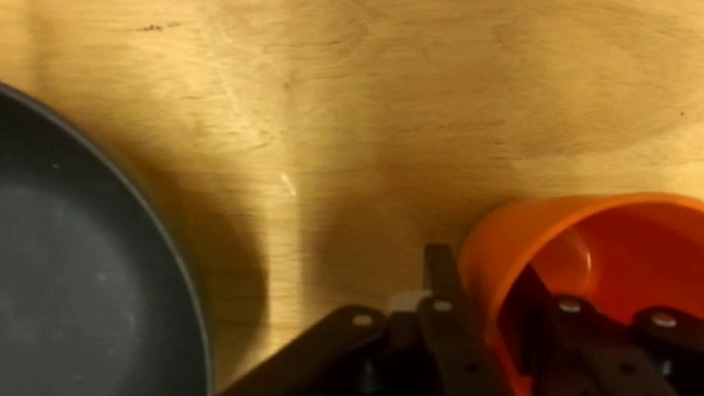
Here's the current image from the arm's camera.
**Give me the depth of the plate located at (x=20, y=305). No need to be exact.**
Roughly 9 inches from the viewpoint.

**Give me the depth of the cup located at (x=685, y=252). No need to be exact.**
Roughly 6 inches from the viewpoint.

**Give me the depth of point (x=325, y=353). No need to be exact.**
Roughly 4 inches from the viewpoint.

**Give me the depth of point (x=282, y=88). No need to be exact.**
Roughly 8 inches from the viewpoint.

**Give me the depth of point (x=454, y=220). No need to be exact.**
Roughly 8 inches from the viewpoint.

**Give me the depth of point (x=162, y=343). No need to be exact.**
Roughly 8 inches from the viewpoint.

